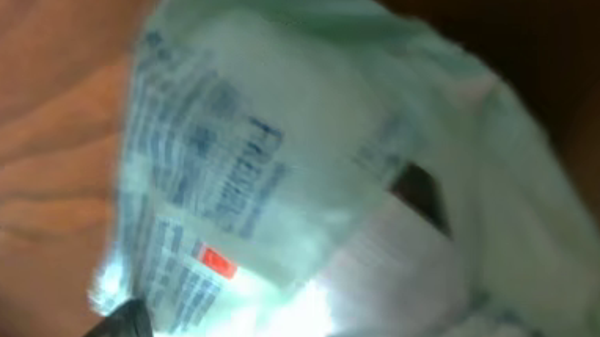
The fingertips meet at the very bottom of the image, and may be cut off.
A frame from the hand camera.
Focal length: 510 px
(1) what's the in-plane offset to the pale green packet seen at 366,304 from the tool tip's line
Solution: Right by 0.9 centimetres, then up by 2.2 centimetres
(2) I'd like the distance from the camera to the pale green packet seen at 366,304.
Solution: About 7.0 centimetres
